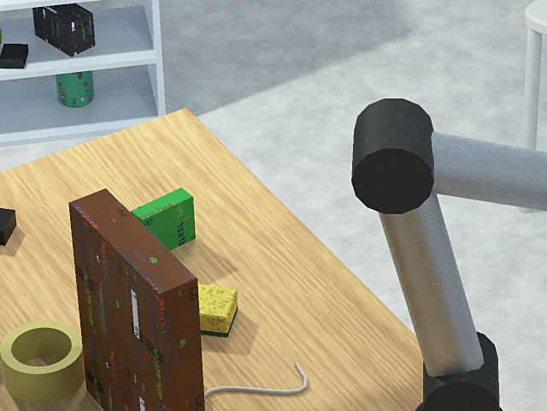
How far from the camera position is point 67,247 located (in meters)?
3.107

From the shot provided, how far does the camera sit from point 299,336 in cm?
294.6

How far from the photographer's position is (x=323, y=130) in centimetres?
480.9

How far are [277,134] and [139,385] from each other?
213.8 cm

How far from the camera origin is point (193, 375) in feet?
8.694

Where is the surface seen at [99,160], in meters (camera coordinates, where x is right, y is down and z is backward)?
(-0.249, -0.064, -3.269)

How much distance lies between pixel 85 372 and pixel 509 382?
146.7 centimetres

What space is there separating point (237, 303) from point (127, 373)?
29.7 centimetres

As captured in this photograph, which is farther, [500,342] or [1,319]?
[500,342]

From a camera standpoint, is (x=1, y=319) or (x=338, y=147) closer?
(x=1, y=319)

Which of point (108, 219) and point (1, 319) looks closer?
point (108, 219)

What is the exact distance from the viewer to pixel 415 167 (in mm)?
2475

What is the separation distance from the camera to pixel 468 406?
267.6 cm

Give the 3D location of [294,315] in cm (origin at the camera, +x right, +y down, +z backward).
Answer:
(2.7, 14.3, -298.0)

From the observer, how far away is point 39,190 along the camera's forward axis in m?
3.214

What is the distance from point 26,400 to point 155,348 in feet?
0.998

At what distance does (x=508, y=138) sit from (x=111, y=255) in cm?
225.0

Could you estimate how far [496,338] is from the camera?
425.3cm

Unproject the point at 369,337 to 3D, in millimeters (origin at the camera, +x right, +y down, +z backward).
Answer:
(124, 170, -2940)

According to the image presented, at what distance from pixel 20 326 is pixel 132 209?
0.336 metres

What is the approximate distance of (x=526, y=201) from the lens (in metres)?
2.624

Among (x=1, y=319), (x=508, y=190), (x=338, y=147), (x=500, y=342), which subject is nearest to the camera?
(x=508, y=190)

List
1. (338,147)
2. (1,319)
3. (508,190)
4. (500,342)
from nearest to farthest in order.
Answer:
(508,190), (1,319), (500,342), (338,147)
